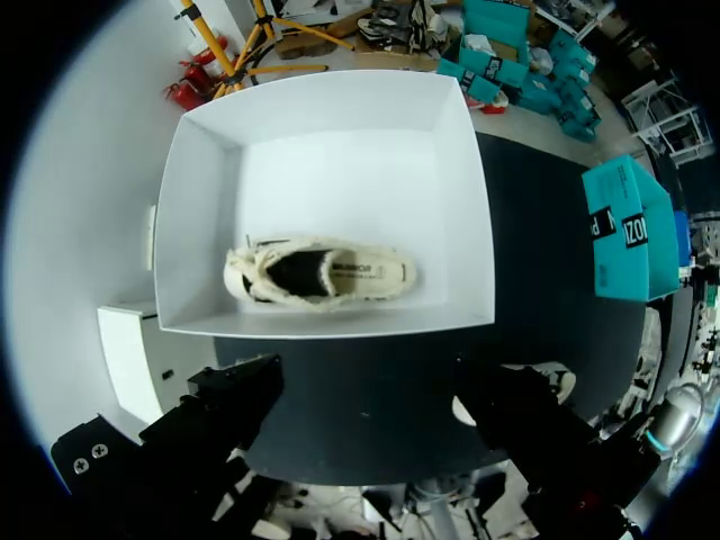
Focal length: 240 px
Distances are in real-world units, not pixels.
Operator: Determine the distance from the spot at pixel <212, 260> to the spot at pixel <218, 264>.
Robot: They're about 0.015 m apart.
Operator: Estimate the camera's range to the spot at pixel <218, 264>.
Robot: Roughly 0.341 m.
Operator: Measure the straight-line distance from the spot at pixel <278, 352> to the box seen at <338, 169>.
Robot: Estimated: 0.300 m.
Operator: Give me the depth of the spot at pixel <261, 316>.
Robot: The spot at pixel <261, 316> sits about 0.309 m away.
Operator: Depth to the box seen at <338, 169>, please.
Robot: I'd estimate 0.338 m.
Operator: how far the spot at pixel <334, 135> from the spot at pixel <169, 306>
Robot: I'd say 0.353 m.
